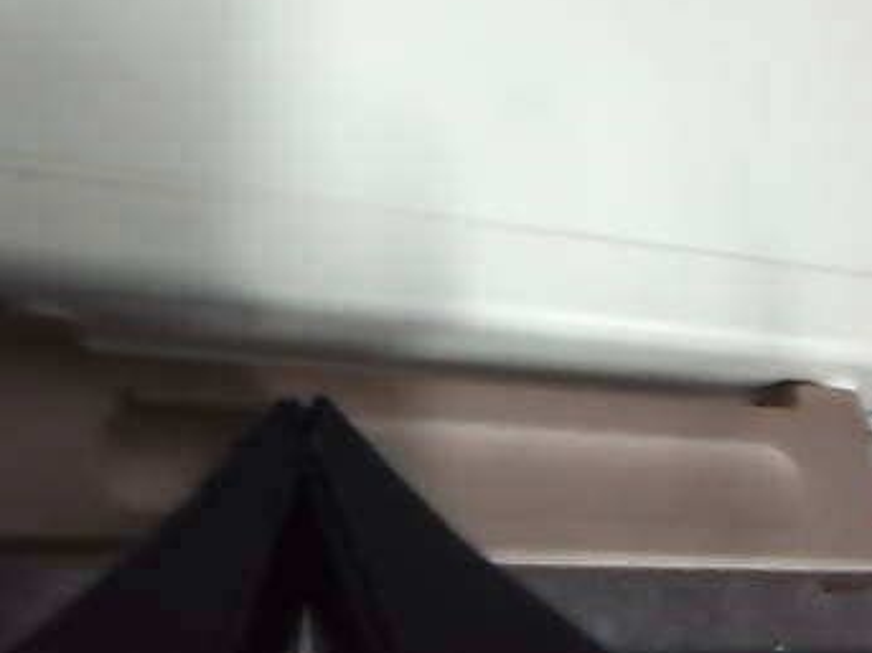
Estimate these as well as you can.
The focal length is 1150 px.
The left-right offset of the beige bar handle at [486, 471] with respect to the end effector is 0.022 meters right.
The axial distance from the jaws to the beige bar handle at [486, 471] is 0.020 meters.
